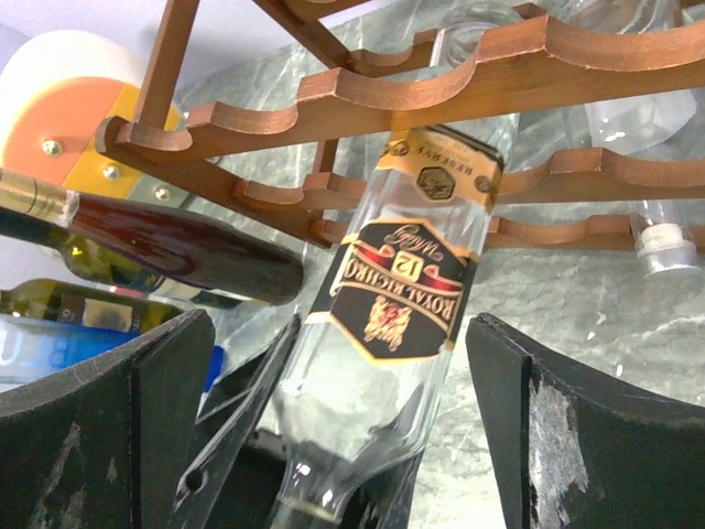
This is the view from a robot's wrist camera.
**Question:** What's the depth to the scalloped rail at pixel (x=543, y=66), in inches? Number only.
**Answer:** 6.8

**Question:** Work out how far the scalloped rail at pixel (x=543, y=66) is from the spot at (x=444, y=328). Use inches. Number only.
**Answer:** 4.3

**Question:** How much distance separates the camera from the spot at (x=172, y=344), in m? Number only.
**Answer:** 0.118

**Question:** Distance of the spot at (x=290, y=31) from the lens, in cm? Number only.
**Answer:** 49.7

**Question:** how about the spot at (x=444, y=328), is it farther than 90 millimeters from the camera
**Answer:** Yep

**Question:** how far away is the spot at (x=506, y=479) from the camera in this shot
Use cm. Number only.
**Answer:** 10.9

